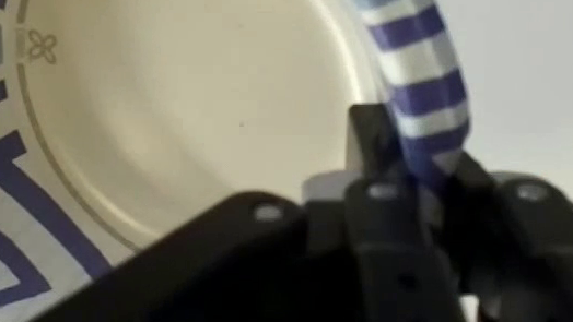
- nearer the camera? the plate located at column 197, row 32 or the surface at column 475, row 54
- The plate located at column 197, row 32.
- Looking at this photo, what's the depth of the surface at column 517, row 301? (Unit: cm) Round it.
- About 11 cm.
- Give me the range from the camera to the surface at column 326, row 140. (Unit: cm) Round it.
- About 21 cm.
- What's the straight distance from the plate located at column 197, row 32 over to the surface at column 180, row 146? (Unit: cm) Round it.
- About 3 cm.
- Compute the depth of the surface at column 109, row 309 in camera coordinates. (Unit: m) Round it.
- About 0.10 m.
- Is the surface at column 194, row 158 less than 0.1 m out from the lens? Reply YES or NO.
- NO.
